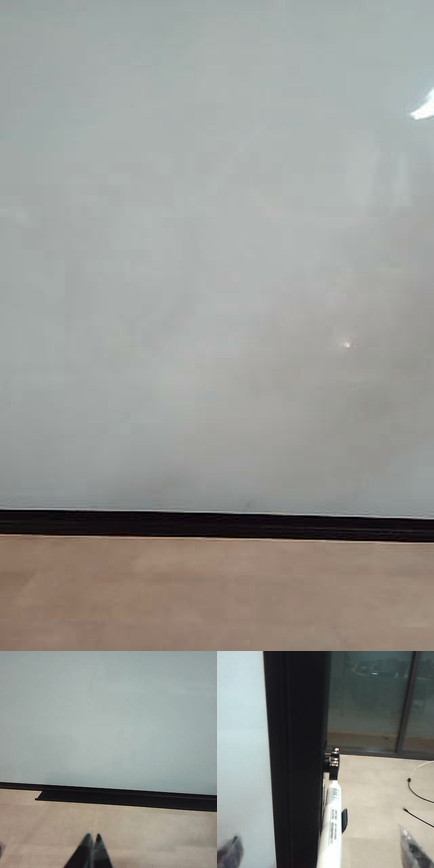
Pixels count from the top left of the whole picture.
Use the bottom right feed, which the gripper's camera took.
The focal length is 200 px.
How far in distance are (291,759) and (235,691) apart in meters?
0.05

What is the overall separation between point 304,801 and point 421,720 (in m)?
2.16

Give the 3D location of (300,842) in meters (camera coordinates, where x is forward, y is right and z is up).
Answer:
(0.157, -0.019, -0.062)

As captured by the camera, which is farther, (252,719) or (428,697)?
(428,697)

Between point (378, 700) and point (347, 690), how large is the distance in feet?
1.02

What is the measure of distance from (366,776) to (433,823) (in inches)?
27.14

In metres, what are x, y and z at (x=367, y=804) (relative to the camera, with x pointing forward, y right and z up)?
(1.517, 0.308, -0.332)

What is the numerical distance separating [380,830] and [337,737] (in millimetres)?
1090

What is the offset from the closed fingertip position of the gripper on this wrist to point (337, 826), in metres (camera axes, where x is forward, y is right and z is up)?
(0.053, 0.011, -0.012)

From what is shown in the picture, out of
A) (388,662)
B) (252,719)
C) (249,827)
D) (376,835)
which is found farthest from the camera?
(388,662)

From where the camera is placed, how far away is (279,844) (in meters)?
0.17

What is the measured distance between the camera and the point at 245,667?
0.12 meters

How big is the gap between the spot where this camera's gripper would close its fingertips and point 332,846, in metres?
0.04

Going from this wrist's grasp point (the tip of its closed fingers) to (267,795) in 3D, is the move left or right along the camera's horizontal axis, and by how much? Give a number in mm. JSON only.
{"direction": "left", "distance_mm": 41}

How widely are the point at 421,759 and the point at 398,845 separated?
1.28 meters

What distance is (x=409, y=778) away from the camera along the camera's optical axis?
189.3 cm

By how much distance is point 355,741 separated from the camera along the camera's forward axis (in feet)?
6.96

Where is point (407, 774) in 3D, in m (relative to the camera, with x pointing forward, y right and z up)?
(1.958, 0.794, -0.143)

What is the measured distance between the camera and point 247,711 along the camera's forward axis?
13.0cm

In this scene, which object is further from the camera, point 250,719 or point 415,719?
point 415,719

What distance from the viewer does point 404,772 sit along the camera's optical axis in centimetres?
199.3

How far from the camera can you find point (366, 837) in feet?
4.01

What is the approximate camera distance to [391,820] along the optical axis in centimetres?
136.5

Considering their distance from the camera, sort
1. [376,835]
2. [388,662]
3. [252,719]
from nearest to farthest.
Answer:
[252,719] → [376,835] → [388,662]

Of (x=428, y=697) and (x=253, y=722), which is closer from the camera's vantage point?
(x=253, y=722)

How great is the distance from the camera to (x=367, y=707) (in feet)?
6.49

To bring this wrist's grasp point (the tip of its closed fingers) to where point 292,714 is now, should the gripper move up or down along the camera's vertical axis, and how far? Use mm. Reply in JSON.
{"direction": "up", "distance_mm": 61}
